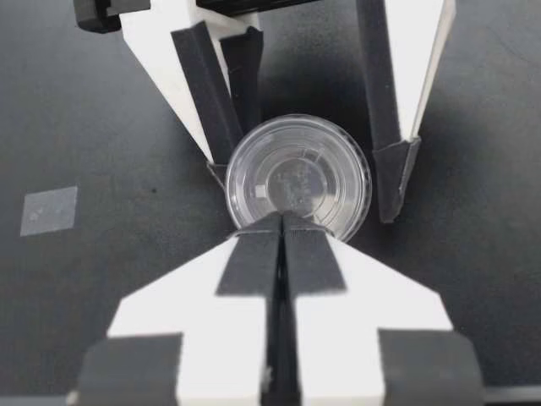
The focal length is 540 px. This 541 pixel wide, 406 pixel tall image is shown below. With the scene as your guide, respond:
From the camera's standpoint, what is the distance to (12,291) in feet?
0.680

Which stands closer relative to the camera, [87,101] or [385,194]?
[385,194]

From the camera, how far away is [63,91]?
0.251 m

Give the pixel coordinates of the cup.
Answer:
[297, 178]

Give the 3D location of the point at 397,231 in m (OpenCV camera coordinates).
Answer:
(0.040, 0.011, 0.195)

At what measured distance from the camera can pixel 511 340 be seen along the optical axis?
173 mm

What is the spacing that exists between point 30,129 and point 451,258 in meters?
0.189

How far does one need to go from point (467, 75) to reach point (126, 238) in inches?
5.99

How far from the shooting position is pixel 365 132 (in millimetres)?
216

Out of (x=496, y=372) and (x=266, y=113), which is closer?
(x=496, y=372)

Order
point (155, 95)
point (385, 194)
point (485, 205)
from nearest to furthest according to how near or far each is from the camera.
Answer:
point (385, 194)
point (485, 205)
point (155, 95)

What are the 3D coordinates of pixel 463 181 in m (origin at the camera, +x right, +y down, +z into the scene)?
(0.066, -0.007, 0.200)

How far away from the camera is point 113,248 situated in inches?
8.23

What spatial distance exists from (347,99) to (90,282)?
126mm

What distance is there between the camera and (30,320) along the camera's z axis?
0.658 feet

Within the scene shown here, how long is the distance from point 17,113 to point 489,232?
21.1cm

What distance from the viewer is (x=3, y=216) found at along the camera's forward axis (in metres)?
0.224

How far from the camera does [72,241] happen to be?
21.3cm
